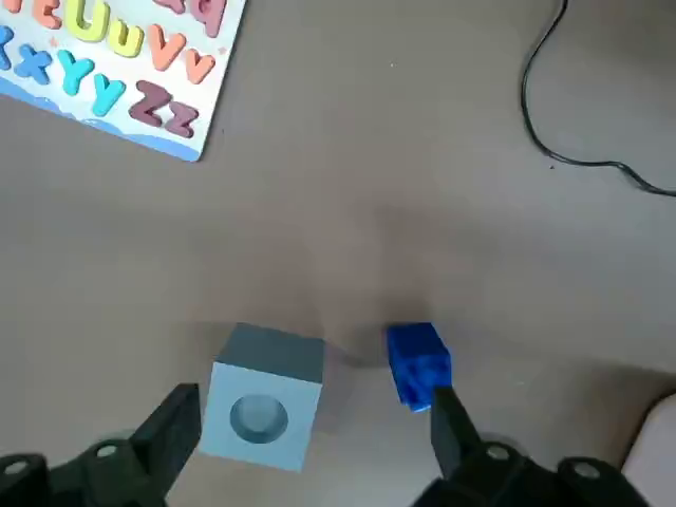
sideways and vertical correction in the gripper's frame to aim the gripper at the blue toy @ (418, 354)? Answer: Right: 7.3 centimetres; down: 5.7 centimetres.
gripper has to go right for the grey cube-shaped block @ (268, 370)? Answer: Nope.
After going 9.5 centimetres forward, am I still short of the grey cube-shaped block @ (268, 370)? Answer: Yep.
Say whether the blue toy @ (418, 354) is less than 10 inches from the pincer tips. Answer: Yep.
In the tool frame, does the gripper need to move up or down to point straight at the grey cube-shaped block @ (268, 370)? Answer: Down.
